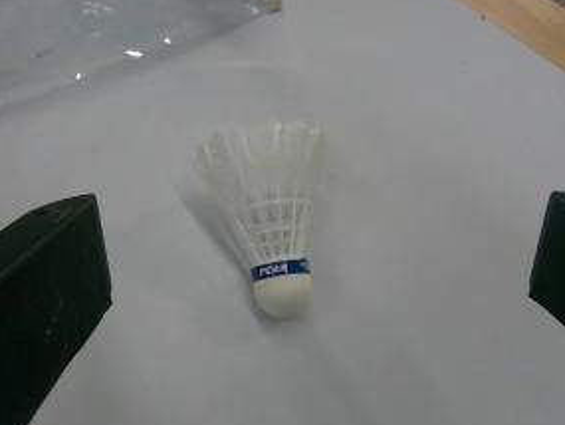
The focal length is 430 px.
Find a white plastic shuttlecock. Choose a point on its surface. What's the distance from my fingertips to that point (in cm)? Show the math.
Where the fingertips would meet: pixel (322, 249), depth ≈ 11.2 cm
White plastic shuttlecock: pixel (258, 161), depth ≈ 18.2 cm
Forward = object depth - fingertip depth = 18.2 - 11.2 = 7.0 cm
Right of the fingertips ≈ -2.1 cm
Down from the fingertips ≈ -3.2 cm
Straight-line distance = √(forward² + right² + down²) = √(7.0² + (-2.1)² + (-3.2)²) = 8.0 cm
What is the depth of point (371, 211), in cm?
22.5
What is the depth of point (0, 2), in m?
0.31
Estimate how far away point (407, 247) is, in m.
0.21
